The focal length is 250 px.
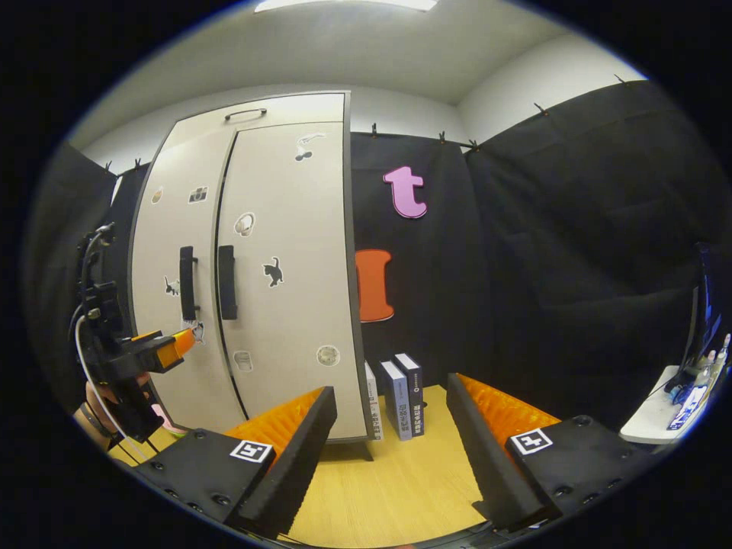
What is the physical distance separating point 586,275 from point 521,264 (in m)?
0.314

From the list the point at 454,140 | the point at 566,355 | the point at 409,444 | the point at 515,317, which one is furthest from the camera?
the point at 454,140

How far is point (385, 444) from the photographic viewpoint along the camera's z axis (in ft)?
1.845

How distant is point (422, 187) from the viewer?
1071 mm

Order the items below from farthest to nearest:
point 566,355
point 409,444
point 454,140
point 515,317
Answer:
point 454,140 > point 515,317 > point 566,355 > point 409,444

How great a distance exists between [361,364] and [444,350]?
70.7cm

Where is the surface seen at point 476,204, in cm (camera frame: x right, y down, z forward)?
(56.1, -41.0, 110.7)

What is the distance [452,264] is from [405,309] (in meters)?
0.318

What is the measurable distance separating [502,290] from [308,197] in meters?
0.961

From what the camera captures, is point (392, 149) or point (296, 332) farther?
point (392, 149)

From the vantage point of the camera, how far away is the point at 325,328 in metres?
0.430

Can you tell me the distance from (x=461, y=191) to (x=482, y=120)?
915 millimetres

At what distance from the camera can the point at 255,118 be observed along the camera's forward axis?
0.464 meters

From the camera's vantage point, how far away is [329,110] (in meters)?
0.495

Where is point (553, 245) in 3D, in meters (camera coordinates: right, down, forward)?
(0.752, -0.142, 0.768)

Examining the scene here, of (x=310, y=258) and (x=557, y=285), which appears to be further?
(x=557, y=285)

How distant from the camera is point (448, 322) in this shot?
102.2 cm

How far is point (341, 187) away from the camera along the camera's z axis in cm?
46.0

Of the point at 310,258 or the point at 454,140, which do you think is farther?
the point at 454,140

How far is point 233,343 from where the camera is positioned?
1.297 ft

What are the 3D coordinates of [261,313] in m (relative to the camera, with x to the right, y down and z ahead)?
(-0.192, 0.078, 0.411)

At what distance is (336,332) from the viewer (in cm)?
43.3

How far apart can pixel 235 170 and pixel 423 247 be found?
2.674ft
